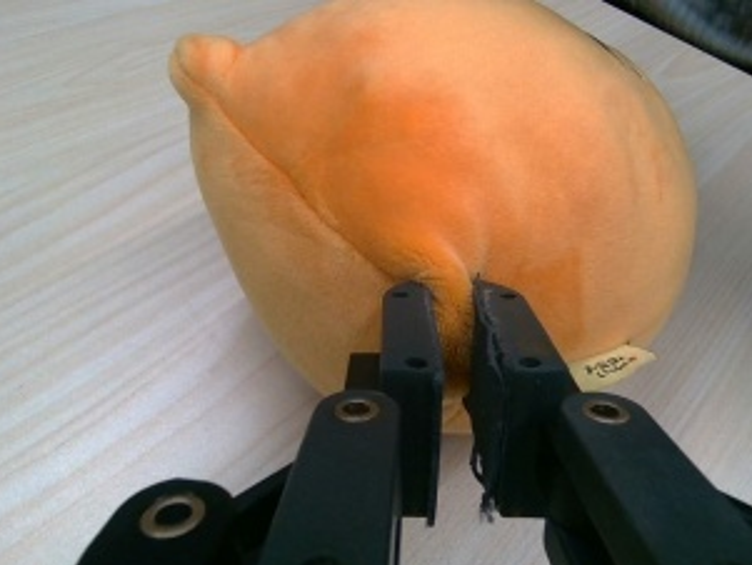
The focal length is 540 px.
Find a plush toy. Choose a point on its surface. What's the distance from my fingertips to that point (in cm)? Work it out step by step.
Where the fingertips would meet: pixel (451, 331), depth: about 11.2 cm
Plush toy: pixel (435, 146), depth: about 9.5 cm
Forward = object depth - fingertip depth = 9.5 - 11.2 = -1.7 cm
Right of the fingertips: about -0.4 cm
Down from the fingertips: about -3.3 cm
Straight-line distance = sqrt(forward^2 + right^2 + down^2) = sqrt((-1.7)^2 + (-0.4)^2 + (-3.3)^2) = 3.7 cm
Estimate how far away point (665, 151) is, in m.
0.114
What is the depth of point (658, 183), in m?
0.107
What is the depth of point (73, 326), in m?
0.180
